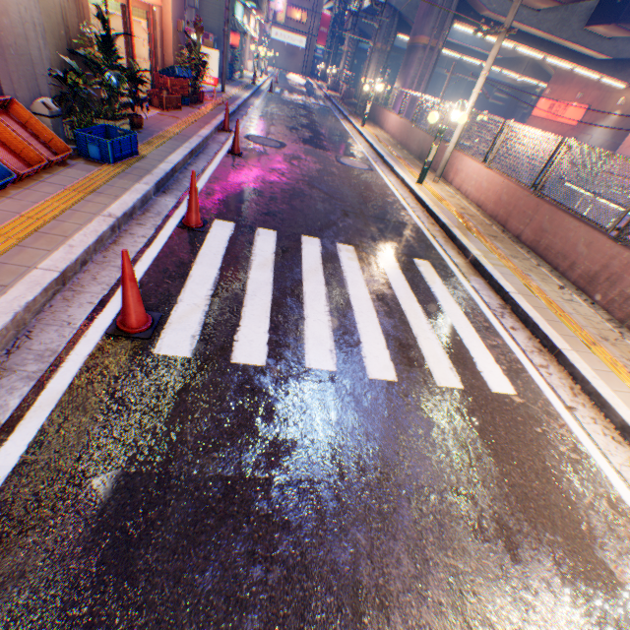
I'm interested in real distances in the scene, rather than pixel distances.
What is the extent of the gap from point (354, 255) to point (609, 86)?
114 ft

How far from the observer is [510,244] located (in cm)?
766

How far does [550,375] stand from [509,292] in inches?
68.8

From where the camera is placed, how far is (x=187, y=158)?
7.20 m

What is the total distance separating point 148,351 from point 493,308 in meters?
5.17

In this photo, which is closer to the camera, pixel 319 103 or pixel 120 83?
pixel 120 83

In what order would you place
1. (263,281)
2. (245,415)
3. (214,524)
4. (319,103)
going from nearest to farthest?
(214,524), (245,415), (263,281), (319,103)

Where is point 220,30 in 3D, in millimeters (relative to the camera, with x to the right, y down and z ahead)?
(-5975, -17924, 19812)

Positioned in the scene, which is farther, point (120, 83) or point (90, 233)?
point (120, 83)

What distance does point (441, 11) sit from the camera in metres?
19.0

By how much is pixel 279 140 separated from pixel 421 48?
16.2 metres

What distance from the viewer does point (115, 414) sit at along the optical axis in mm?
2457

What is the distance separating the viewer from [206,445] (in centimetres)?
244

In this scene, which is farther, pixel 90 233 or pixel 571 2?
pixel 571 2

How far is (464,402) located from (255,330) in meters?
2.44

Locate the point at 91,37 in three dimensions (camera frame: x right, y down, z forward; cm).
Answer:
(-437, -541, 615)

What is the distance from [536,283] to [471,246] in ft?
4.85

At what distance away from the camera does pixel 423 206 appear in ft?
29.2

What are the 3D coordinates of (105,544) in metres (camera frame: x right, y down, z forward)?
(-1.23, 1.36, 1.86)

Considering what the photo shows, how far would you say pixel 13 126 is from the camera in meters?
4.76

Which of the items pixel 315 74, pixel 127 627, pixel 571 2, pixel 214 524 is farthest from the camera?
pixel 315 74

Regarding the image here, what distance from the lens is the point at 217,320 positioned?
353 cm

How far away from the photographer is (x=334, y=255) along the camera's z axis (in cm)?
545
